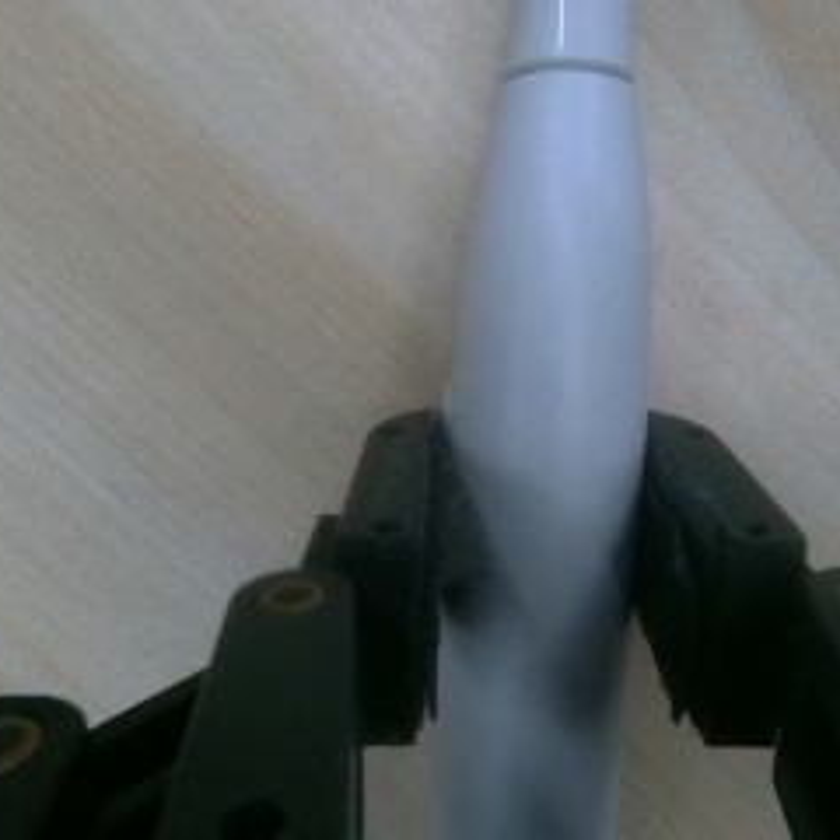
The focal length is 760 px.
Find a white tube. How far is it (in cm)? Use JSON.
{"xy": [544, 400], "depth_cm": 8.2}
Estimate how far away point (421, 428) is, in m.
0.100
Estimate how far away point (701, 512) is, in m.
0.076
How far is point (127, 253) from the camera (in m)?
0.111
